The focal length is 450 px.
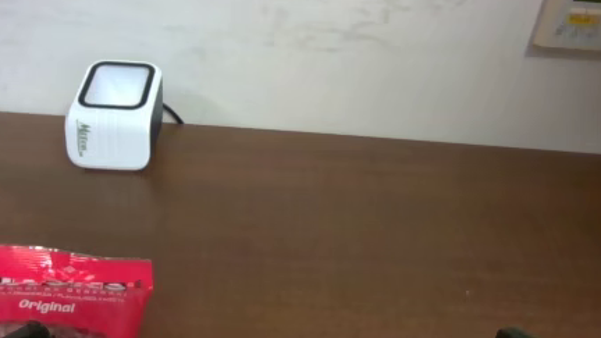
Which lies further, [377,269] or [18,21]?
[18,21]

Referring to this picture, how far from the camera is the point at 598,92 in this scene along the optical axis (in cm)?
63.7

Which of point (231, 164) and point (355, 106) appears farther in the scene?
point (355, 106)

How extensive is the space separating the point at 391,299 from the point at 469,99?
37.4 cm

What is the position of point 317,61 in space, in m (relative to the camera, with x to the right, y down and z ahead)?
(0.022, -0.139, 0.594)

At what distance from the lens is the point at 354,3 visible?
0.564 metres

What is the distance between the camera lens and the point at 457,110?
63.7cm

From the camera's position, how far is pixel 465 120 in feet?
2.113

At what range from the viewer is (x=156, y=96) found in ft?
1.652

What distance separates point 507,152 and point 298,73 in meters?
0.311

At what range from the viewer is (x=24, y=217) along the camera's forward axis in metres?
0.391

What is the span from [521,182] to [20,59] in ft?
2.139

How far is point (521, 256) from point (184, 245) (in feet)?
1.007

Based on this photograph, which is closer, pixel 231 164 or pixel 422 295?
pixel 422 295

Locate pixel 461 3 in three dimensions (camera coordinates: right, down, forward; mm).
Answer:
(196, -203, 572)

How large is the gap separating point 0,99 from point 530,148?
0.743 meters

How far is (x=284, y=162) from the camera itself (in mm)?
547

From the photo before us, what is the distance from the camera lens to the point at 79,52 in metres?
0.567

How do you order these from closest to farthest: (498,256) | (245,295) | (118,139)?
(245,295), (498,256), (118,139)

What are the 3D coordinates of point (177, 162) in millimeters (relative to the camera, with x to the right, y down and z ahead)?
(-144, -8, 518)

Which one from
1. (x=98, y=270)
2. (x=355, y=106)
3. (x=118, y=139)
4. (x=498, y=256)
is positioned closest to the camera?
(x=98, y=270)

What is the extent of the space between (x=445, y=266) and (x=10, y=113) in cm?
57.8

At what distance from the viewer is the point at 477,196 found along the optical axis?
0.520 meters
